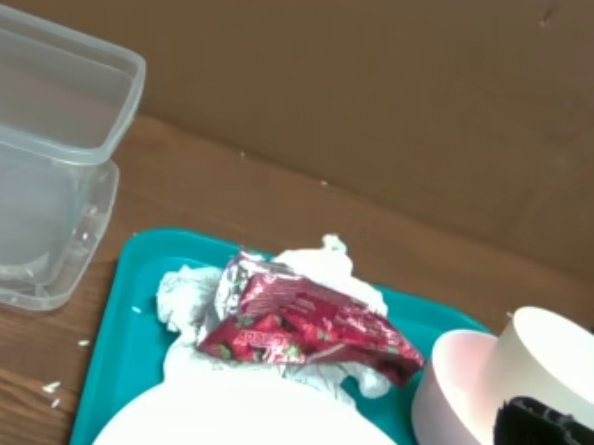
The gripper must shift which way to line up with the teal tray at <135, 339>, left or right?
left
How much does the wrist need to advance for the fingertips to be even with the teal tray at <135, 339>? No need to be exact.
20 cm
